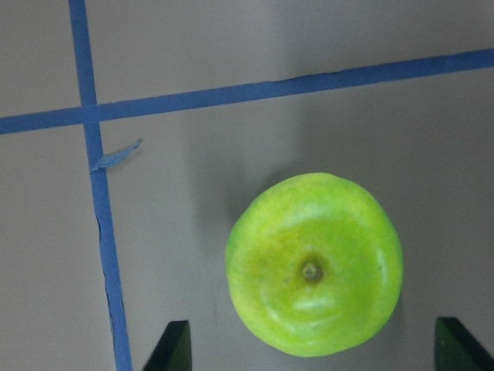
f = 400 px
please estimate depth for the apple
Measure in centimetres. -> 16.9
Exceeds 3.9 cm in width: the apple? Return a boolean. -> True
